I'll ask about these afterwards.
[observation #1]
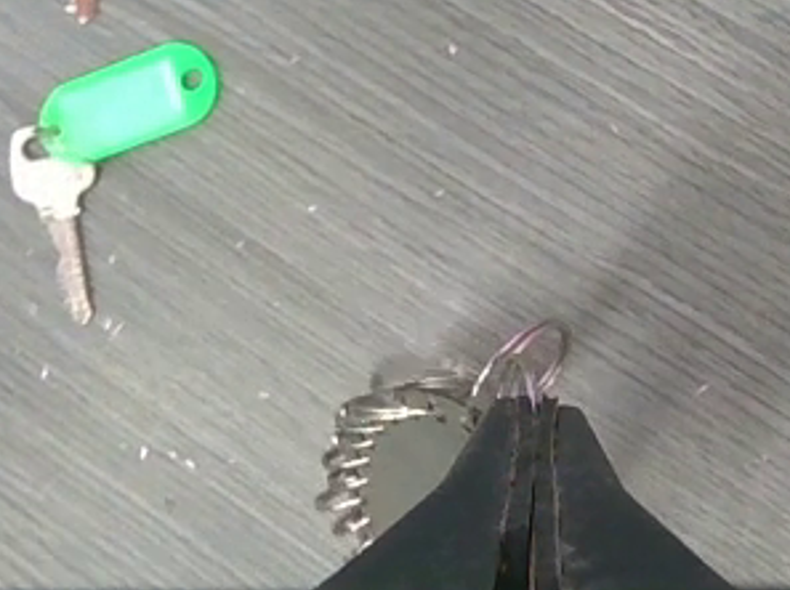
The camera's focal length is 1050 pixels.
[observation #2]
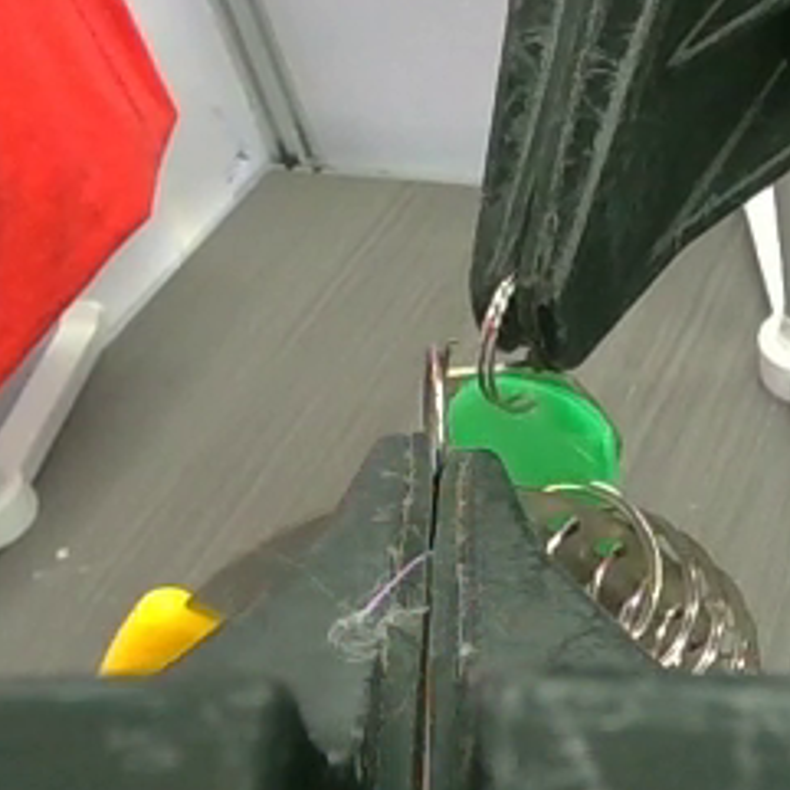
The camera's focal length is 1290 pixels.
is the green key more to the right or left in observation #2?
right
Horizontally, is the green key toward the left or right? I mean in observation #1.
left
